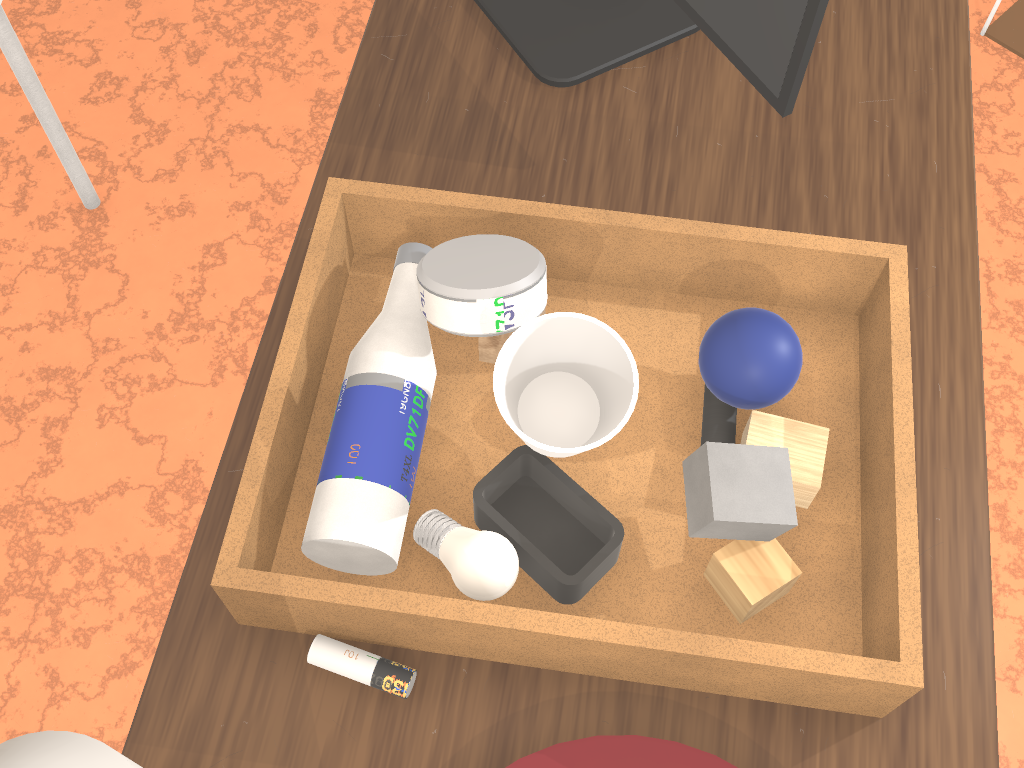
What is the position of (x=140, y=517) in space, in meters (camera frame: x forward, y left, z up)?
(1.610, 0.546, -0.196)

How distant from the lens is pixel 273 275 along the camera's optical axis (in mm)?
1821

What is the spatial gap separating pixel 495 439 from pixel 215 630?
0.219 metres

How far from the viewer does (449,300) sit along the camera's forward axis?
0.689 m

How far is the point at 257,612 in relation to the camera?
25.93 inches

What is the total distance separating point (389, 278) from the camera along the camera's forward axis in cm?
81.3

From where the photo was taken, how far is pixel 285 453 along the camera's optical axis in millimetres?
701

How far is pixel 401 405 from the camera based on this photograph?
0.698 meters

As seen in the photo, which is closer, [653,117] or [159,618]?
[653,117]

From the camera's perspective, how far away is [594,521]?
69.6cm

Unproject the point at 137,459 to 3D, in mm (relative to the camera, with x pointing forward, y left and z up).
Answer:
(1655, 566, -114)

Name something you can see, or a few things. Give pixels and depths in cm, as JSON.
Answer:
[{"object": "block", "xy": [739, 492], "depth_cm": 64.0}, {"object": "bottle", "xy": [376, 435], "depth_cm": 68.3}]

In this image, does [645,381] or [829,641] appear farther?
[645,381]

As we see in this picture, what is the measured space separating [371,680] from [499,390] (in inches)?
7.54

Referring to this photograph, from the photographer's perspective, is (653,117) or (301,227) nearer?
(301,227)

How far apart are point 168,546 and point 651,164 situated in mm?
1026

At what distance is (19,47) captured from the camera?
157.6 cm

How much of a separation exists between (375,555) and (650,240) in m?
0.286
